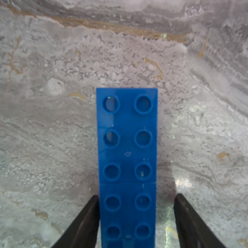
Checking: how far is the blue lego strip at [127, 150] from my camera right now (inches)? I'd estimate 2.9 inches.
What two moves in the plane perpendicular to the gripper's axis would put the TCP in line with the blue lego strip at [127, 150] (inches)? Just 0.2 inches left and 1.7 inches up.
